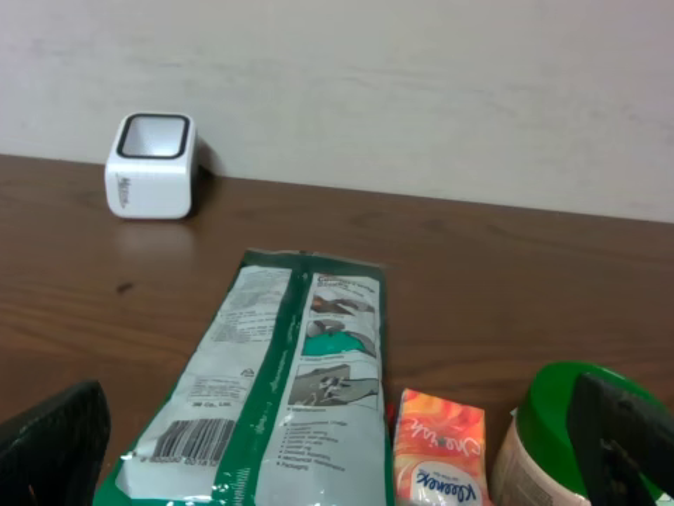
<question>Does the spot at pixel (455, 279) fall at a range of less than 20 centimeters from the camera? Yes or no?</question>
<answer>No.</answer>
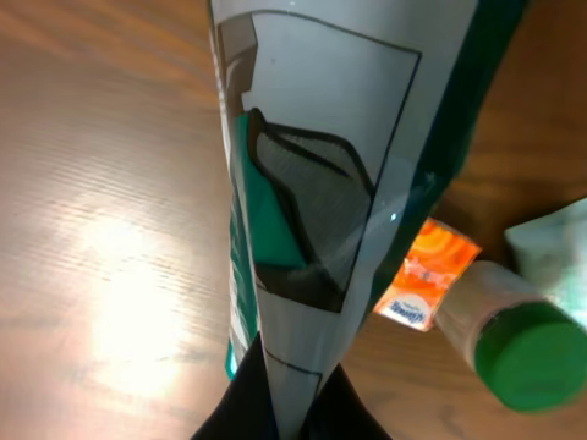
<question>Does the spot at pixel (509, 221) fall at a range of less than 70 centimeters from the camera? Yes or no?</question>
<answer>Yes.</answer>
